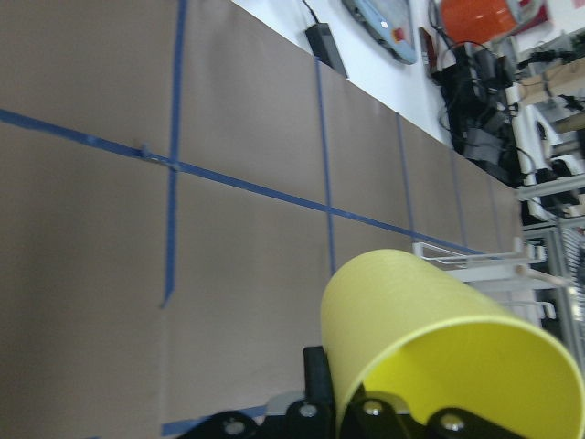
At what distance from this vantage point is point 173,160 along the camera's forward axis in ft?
1.380

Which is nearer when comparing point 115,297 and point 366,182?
point 115,297

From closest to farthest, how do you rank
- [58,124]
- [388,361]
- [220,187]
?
[388,361]
[58,124]
[220,187]

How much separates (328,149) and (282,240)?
7.06 inches

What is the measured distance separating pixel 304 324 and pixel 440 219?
1.556ft

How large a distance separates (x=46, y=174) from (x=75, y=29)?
138 mm

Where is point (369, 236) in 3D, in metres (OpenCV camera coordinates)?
(0.116, 0.024, 0.658)

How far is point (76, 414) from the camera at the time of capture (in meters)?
0.314

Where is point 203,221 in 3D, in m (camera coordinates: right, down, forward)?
(-0.094, 0.001, 0.433)

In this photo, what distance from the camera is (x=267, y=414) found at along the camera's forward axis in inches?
4.73

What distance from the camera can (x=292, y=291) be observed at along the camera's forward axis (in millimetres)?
508

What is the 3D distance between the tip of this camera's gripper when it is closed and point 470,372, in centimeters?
5.8

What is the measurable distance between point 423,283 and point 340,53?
0.878 metres

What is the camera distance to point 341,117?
66.7 centimetres

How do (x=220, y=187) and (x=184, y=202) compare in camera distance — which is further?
(x=220, y=187)

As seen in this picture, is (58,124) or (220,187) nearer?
(58,124)

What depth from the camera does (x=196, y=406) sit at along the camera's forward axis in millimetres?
386

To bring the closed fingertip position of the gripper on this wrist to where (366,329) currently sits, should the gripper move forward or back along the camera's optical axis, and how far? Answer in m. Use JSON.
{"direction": "back", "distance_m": 0.033}

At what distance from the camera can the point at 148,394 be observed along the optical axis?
35.7 cm

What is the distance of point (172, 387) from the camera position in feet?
1.224

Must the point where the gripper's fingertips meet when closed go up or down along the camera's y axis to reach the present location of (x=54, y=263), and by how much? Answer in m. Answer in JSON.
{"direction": "up", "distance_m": 0.025}

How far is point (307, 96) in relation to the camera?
0.610 metres

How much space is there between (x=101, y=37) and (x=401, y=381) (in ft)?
1.266

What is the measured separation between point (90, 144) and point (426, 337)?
1.033 feet

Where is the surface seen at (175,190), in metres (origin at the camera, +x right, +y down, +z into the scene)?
(-0.118, -0.030, 0.415)

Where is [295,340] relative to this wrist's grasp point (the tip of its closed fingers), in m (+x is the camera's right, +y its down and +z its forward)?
(-0.012, 0.082, 0.335)

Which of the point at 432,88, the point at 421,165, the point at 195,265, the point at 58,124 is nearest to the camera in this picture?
the point at 58,124
